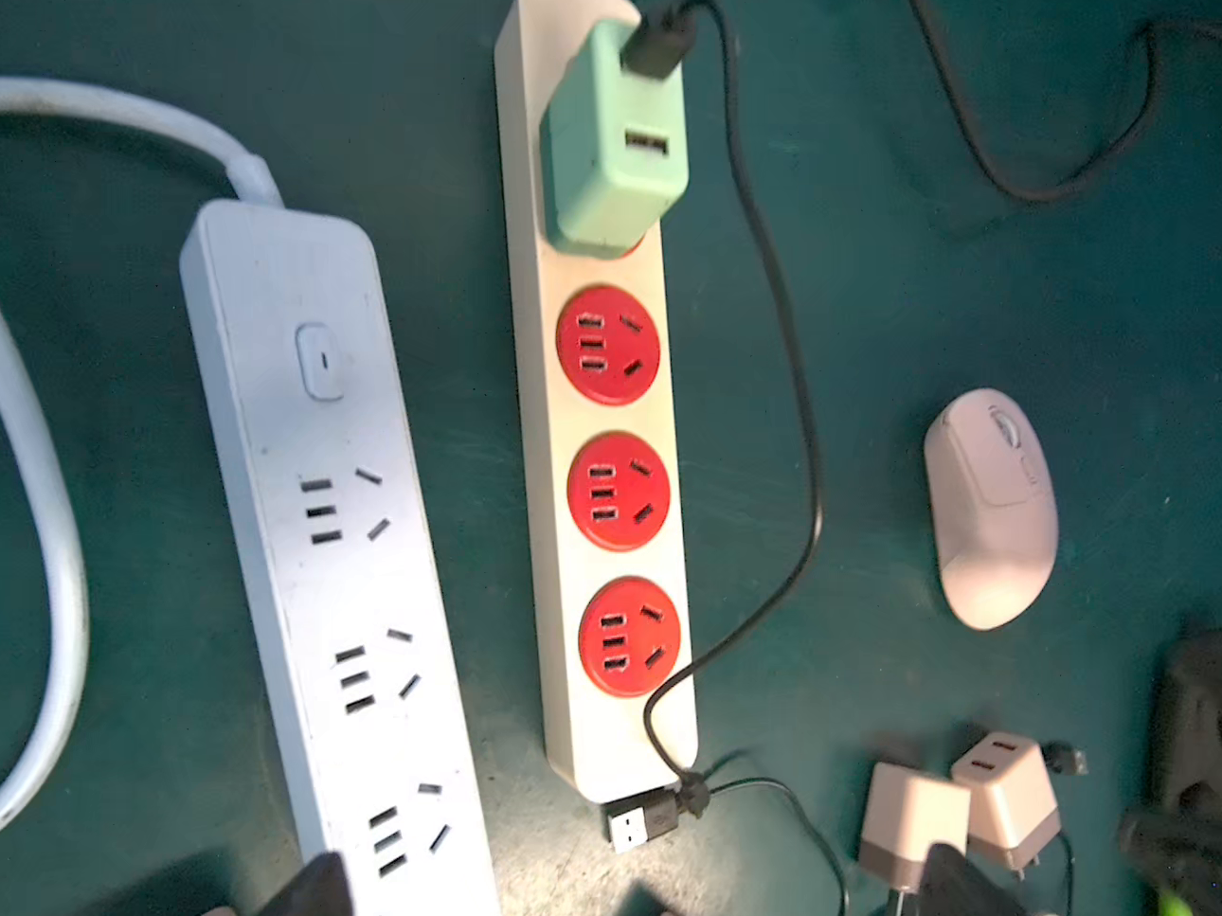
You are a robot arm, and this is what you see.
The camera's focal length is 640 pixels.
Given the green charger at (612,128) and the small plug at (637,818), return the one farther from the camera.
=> the small plug
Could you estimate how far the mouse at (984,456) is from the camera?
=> around 285 mm
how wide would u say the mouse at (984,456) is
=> around 54 mm
